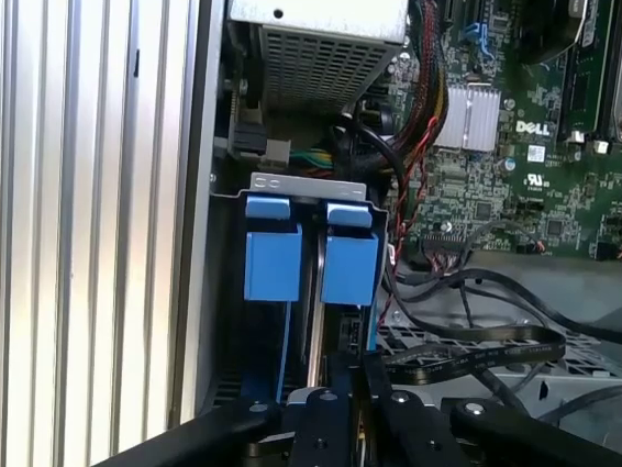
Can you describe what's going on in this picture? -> This is a view down into an open computer case, with a green Dell circuit board at the upper right and two blue tabs in a dark bay near the middle. Bundles of coloured wires and black cables run beside the bay, and a ribbed metallic surface fills the left side. Dark gripper parts reach in from the bottom edge.
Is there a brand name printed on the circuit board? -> Yes, the word DELL is printed on it.
What's the range from the camera to the green motherboard at (540, 155)? (Unit: centimeters) -> Approx. 31.4 centimetres.
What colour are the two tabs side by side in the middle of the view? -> Bright blue.
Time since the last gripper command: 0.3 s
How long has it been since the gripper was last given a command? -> It has been 0.3 s since the last gripper command.
